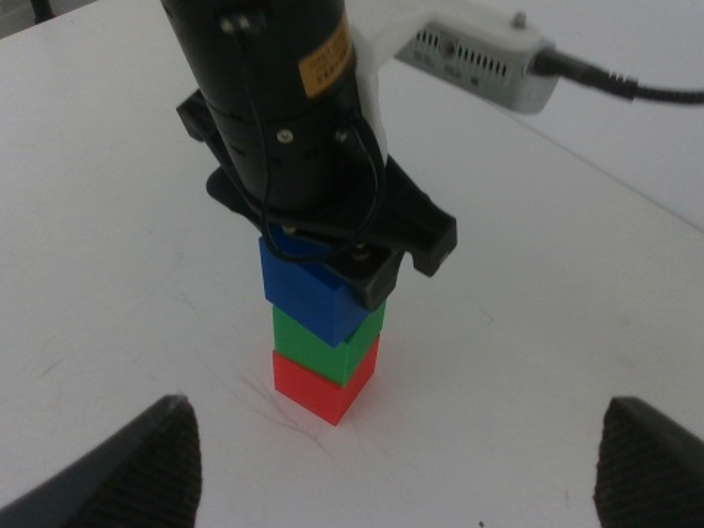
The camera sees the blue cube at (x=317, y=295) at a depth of 33 centimeters.
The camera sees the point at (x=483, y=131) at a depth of 64 centimeters.
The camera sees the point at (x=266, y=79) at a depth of 21 centimeters.
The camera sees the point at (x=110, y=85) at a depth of 62 centimeters.
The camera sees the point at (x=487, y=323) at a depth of 50 centimeters.
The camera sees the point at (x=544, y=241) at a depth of 56 centimeters.
